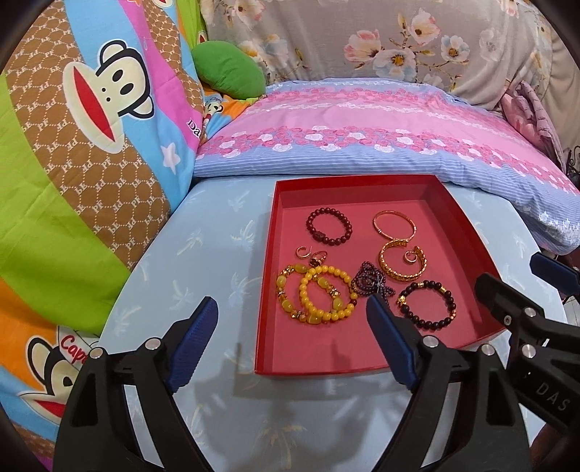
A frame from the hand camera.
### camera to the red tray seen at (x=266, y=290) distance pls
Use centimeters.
19.5 cm

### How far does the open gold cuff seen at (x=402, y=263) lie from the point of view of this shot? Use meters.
0.238 m

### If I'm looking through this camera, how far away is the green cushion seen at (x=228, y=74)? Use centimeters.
61.7 cm

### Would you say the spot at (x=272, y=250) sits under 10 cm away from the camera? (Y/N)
N

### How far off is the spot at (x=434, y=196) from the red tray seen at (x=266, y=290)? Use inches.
10.7 in

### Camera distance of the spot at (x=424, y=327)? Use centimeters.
17.8 cm

